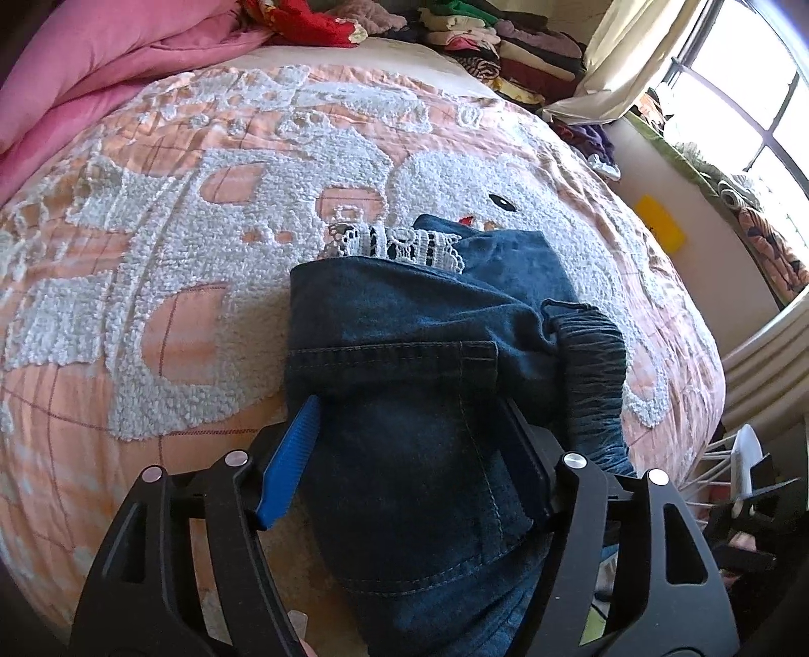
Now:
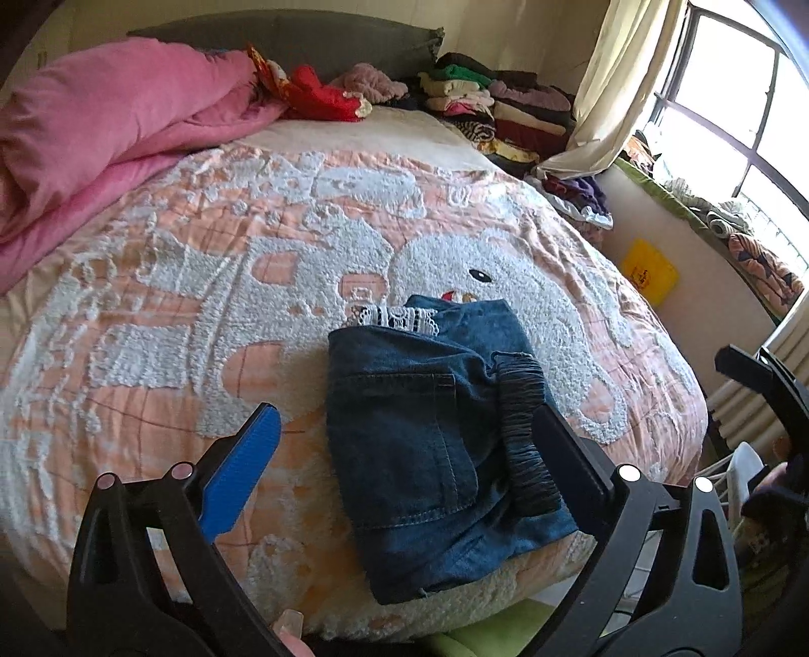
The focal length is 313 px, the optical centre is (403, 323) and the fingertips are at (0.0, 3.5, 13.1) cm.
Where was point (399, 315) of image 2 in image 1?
[405, 240]
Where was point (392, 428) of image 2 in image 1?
[396, 433]
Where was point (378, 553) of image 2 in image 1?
[383, 629]
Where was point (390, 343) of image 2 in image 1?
[390, 287]
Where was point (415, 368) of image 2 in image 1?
[430, 331]
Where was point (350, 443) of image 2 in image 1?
[329, 458]
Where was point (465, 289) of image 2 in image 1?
[486, 216]
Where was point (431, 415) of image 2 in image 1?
[457, 411]
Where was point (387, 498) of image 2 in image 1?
[393, 545]
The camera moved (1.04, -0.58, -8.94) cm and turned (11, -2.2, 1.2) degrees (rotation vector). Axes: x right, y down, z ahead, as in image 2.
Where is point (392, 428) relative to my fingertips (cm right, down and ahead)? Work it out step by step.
Same point in image 1: (396, 433)
Lens distortion: small
With the camera's turn undone = (396, 433) rotated by (-11, 2.2, -1.2) degrees = (411, 506)
Parallax in y = 506 - 428 = 78 px
Pixels from centre = 506 - 323 = 183 px
Depth = (focal length · move down - pixels from centre · move ahead) / parallax = (313 · (-0.58) - 183 · (-8.94)) / 78 = (-181.54 - (-1636.02)) / 78 = 1454.48 / 78 = 18.6 cm
Right of the camera ≈ -0.7 cm
Down from the camera ≈ 6.5 cm
From the fingertips = (right, down, depth) - fingertips = (-0.7, 6.5, 18.6) - (0.0, 3.5, 13.1) = (-0.7, 3.0, 5.5) cm
Would the fingertips close on that exact spot? no
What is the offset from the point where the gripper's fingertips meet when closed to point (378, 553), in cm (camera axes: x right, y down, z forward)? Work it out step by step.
Same point in image 1: (383, 629)
Lens distortion: too large to triangulate
Depth ≈ 13.7 cm
Right of the camera ≈ -1.3 cm
Down from the camera ≈ 12.6 cm
From the fingertips = (right, down, depth) - fingertips = (-1.3, 12.6, 13.7) - (0.0, 3.5, 13.1) = (-1.3, 9.1, 0.6) cm
Would the fingertips close on that exact spot? no
